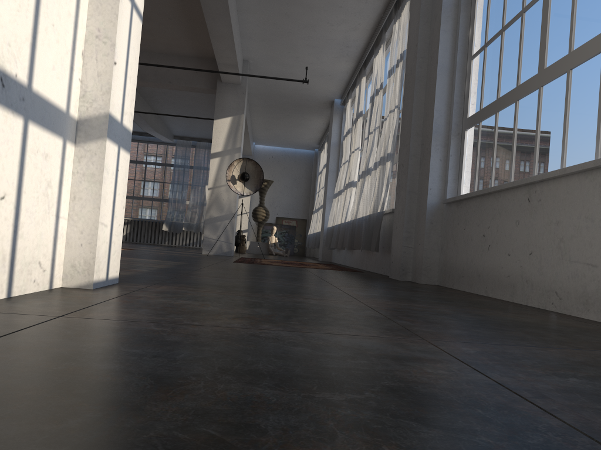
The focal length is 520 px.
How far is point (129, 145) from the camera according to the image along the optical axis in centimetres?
272

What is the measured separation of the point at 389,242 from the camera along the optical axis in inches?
267

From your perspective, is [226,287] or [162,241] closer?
[226,287]

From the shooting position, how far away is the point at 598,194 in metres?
2.81

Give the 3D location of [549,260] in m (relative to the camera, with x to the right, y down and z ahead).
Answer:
(1.41, 0.15, 3.25)

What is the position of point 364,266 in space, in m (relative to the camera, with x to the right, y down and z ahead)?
(0.68, 0.48, 8.33)

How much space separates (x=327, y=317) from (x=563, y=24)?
284 cm

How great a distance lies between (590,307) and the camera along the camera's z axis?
9.20 ft

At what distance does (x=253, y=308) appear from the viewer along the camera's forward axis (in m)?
2.09

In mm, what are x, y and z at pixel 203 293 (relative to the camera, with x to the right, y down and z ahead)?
(-584, 279, 2544)

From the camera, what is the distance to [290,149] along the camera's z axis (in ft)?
64.0

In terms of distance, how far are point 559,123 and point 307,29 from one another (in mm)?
6254

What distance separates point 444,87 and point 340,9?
3.40m

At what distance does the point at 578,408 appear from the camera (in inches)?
38.1

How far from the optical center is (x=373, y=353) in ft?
4.43

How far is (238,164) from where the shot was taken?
9.97m

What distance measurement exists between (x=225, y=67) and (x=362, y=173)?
3.39m

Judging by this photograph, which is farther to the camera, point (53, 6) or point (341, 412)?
point (53, 6)

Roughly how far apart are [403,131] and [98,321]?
5010mm

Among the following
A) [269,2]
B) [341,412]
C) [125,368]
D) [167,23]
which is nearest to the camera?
[341,412]

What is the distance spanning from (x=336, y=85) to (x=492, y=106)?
752 cm

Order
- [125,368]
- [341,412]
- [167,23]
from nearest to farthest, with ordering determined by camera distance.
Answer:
[341,412] → [125,368] → [167,23]

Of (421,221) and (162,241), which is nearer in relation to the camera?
(421,221)
